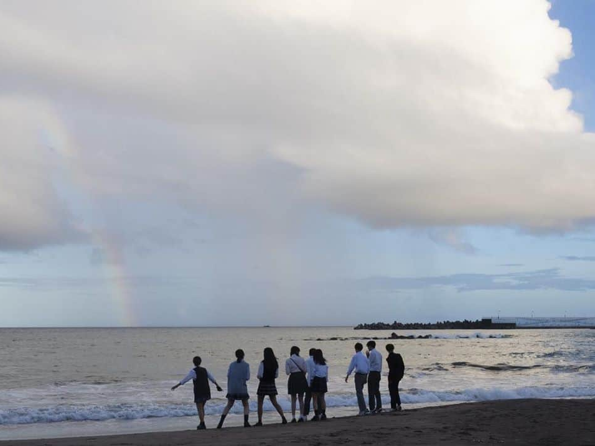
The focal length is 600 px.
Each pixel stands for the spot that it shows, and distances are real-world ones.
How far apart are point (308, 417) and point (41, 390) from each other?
16.5 m

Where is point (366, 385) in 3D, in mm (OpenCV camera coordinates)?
(3531, 8389, 30816)

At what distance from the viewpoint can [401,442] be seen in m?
11.6

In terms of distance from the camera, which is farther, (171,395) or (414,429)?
(171,395)

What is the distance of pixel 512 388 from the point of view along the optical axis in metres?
27.7

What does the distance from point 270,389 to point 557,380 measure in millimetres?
22955

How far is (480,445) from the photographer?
11442mm

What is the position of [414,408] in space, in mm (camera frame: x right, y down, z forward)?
(4074, 6486, 20961)

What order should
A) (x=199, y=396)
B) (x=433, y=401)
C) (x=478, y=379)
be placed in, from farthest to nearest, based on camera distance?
1. (x=478, y=379)
2. (x=433, y=401)
3. (x=199, y=396)

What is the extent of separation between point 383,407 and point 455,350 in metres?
45.3

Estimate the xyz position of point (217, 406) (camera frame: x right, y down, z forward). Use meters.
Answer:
(-2.98, 6.86, 22.34)

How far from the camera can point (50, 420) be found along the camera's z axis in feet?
65.1

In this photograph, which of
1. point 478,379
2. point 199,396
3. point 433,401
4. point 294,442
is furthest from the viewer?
point 478,379

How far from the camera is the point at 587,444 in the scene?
11612mm

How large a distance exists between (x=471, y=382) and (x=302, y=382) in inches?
721

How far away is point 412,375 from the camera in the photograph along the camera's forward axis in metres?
35.0

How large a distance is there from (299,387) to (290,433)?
8.23 feet

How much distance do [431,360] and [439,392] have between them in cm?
2398

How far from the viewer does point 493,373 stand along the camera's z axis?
37.1 meters

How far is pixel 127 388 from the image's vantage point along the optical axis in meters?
29.5

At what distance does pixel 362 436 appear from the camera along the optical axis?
12233 millimetres

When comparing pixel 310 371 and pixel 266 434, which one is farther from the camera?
pixel 310 371

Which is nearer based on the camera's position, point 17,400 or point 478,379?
point 17,400
